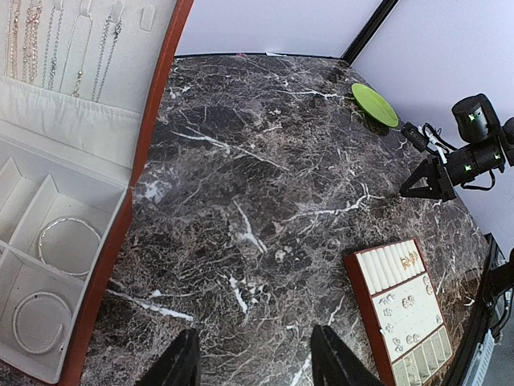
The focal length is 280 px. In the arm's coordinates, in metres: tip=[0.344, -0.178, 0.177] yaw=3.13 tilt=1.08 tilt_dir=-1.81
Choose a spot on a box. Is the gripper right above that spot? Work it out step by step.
Box: pixel (86, 63)
Where the gripper would land: (185, 351)
Offset right in the picture ≈ -0.127 m
Offset up in the picture ≈ 0.169 m
Picture right, in the arm's axes = (cos(yaw), sin(yaw)) = (cos(3.13), sin(3.13)) = (-1.000, 0.012)
Picture up, in the arm's axes = (-sin(yaw), cos(yaw)) = (-0.012, -1.000)
Move = offset right × picture right + offset up × picture up = -0.127 × (-1.000, 0.012) + 0.169 × (-0.012, -1.000) = (0.125, -0.171) m
Target = tip + move = (0.344, -0.178) + (0.125, -0.171) = (0.469, -0.349) m
Length of the move = √(0.125² + (-0.171)²) = 0.212 m
Lined up (within 0.02 m)? 0.212 ≥ 0.02, so no
